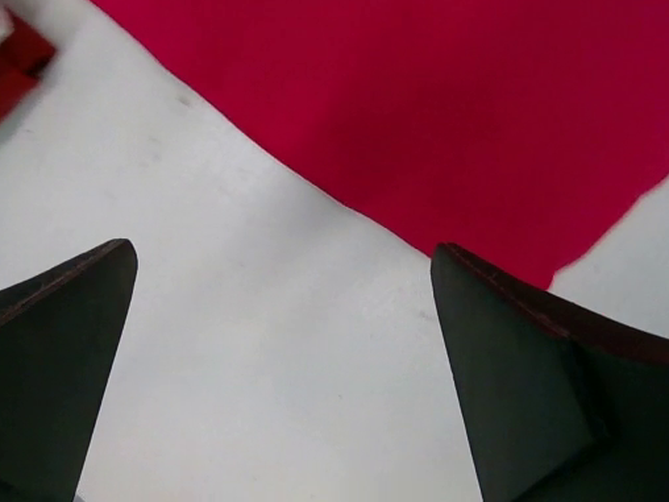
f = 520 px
<question>Estimate the straight-line distance from the gripper tips to the red cloth at (x=481, y=54). Measure in mm. Tell me briefly.</question>
<answer>About 169 mm.</answer>
